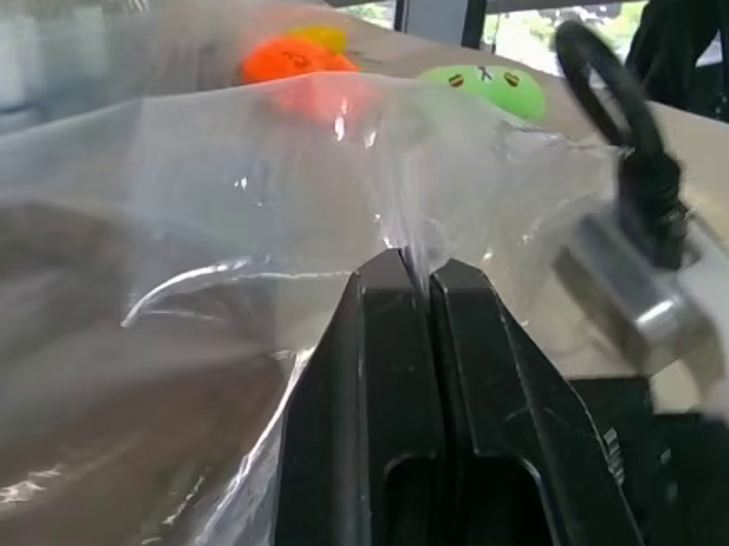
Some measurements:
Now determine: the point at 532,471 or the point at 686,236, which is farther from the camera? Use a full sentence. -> Of the point at 532,471 and the point at 686,236, the more distant from the viewpoint is the point at 686,236.
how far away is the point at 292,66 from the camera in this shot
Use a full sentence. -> Judging by eye, the point at 292,66 is 0.400 m from the camera.
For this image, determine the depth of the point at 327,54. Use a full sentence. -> The distance between the lens and the point at 327,54 is 0.420 m.
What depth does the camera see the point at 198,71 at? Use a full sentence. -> The point at 198,71 is at a depth of 0.376 m.
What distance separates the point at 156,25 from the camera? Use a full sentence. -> Relative to the camera, the point at 156,25 sits at a depth of 0.343 m.
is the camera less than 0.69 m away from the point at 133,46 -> Yes
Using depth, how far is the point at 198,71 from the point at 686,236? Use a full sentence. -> Going straight from the point at 198,71 to the point at 686,236 covers 0.312 m.
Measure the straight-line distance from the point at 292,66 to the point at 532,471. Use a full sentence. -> The 3D distance between the point at 292,66 and the point at 532,471 comes to 0.374 m.
